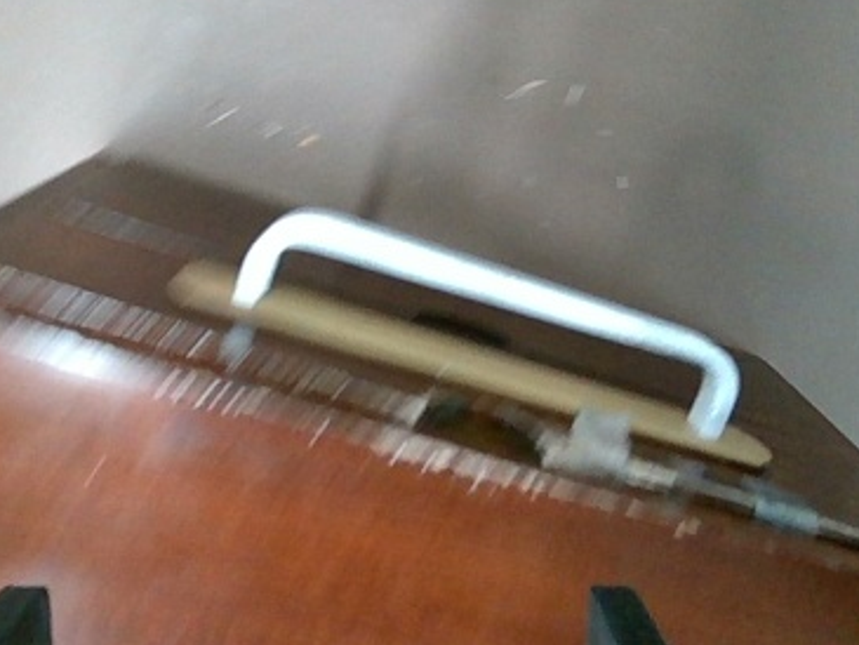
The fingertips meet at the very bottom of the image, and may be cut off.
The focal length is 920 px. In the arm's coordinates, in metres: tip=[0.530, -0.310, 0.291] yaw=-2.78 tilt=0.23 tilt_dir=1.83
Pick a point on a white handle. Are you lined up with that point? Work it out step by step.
White handle: at (309, 229)
Spot straight below the gripper: (340, 413)
Error right in the image ≈ -0.011 m
Error up in the image ≈ 0.038 m
Image right, in the arm's axes = (cos(yaw), sin(yaw)) = (cos(-2.78), sin(-2.78)) = (-0.935, -0.354)
Image up, in the arm's axes = (-sin(yaw), cos(yaw)) = (0.354, -0.935)
Move = error right · image right + error up · image up = -0.011 · (-0.935, -0.354) + 0.038 · (0.354, -0.935) = (0.024, -0.032) m
Target = tip + move = (0.530, -0.310) + (0.024, -0.032) = (0.554, -0.342) m
Distance to move = √(0.024² + (-0.032)²) = 0.040 m
Lined up (within 0.02 m)? 0.040 ≥ 0.02, so no
